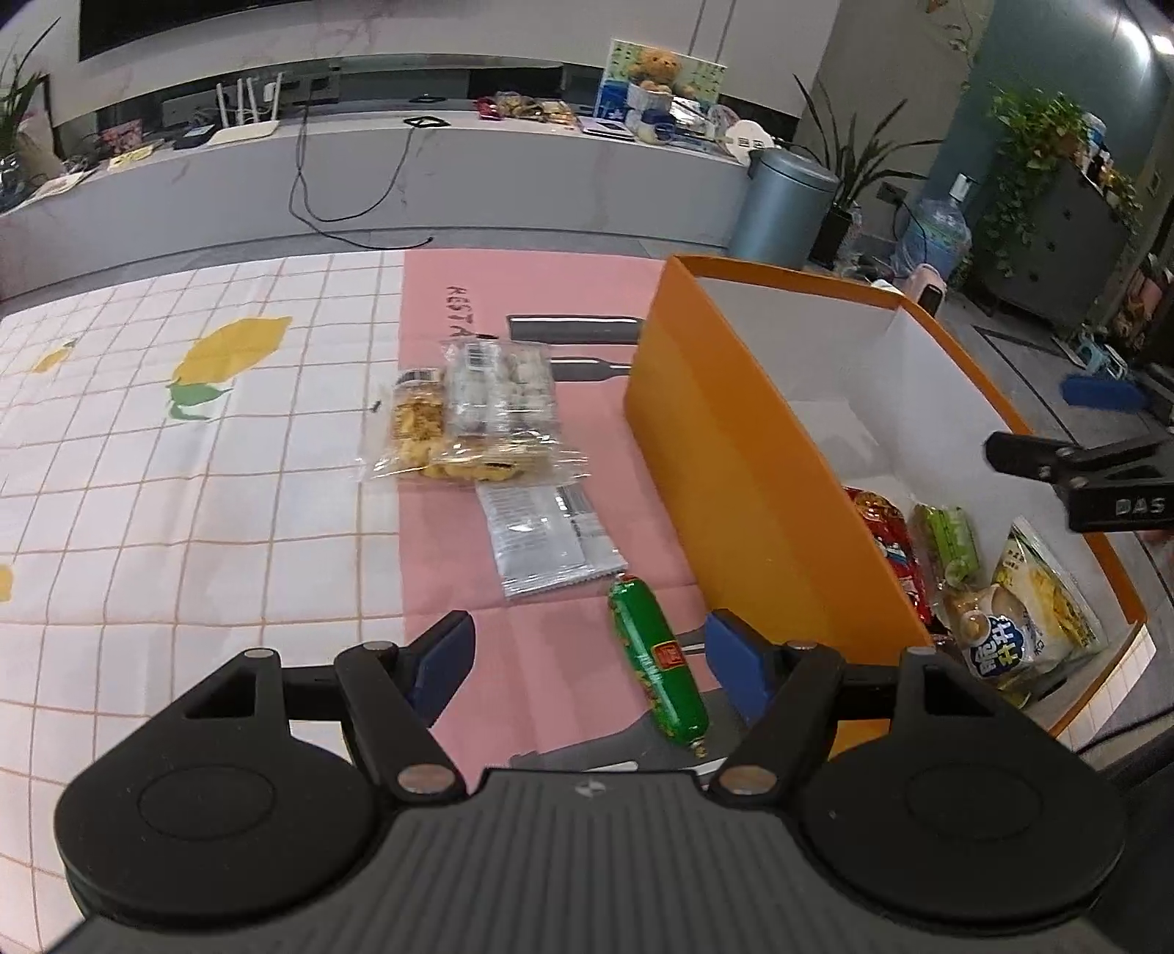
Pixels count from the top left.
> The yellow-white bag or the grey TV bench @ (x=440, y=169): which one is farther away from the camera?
The grey TV bench
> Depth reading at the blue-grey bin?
1.313m
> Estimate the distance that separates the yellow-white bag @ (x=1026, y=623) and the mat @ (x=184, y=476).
0.497m
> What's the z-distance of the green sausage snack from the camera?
0.228m
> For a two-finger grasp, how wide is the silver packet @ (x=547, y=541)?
0.057m
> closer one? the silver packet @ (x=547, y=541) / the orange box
The orange box
